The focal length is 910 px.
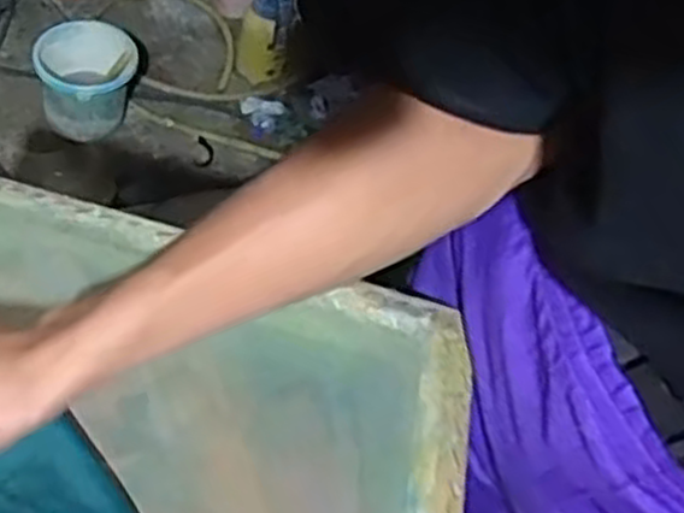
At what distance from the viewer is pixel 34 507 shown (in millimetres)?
468

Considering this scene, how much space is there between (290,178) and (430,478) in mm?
203

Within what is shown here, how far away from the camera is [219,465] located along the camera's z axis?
521mm

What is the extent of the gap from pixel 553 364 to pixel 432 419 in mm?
82

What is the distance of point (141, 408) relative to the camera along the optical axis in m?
0.532

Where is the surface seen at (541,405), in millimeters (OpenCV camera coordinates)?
(98, 76, 539)

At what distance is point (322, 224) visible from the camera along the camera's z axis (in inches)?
17.27

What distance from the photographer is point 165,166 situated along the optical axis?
1.677m

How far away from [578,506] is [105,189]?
48.10 inches

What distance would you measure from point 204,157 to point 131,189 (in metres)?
0.161

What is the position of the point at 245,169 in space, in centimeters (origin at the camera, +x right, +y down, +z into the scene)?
(-18.3, -16.1, 168.3)

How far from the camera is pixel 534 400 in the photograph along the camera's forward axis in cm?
54.3

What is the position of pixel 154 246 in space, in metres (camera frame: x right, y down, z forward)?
(-0.119, -0.006, 0.571)

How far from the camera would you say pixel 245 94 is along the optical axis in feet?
5.897

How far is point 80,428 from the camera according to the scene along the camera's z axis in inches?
19.53

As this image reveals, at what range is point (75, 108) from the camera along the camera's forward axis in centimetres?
159.6
